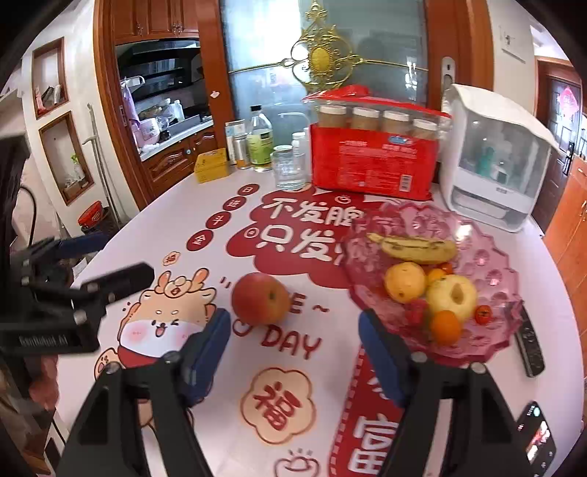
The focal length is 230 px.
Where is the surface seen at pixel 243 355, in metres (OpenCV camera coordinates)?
(-0.063, 0.126, 0.249)

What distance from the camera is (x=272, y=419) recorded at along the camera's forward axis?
0.190 metres

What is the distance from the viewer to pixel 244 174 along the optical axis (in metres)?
0.629

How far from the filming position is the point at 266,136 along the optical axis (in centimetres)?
56.4

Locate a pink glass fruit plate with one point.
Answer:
[492, 257]

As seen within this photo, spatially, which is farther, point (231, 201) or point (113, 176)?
point (113, 176)

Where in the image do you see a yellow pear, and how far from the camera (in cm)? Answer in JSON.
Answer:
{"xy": [405, 281], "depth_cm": 24.9}

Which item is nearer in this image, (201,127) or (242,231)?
(242,231)

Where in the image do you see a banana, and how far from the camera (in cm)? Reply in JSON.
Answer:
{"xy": [418, 248], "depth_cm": 25.7}

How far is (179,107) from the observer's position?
51.53 inches

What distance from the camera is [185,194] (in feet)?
1.912

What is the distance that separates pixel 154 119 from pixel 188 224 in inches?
51.21

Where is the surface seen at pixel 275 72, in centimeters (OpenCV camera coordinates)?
(-5.8, -54.8, 52.2)

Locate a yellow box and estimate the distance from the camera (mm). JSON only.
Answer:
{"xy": [212, 167], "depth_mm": 607}

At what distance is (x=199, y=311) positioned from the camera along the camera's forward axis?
29.8 cm

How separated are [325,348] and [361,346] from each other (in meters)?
0.044

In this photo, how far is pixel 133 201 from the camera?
1.183 meters

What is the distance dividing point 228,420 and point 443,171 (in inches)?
24.58

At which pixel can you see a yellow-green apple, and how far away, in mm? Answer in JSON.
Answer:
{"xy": [453, 295], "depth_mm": 218}

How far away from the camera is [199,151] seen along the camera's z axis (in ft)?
5.046

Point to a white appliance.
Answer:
[495,158]

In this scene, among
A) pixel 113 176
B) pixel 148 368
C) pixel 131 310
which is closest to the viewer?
pixel 148 368

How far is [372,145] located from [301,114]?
0.296m
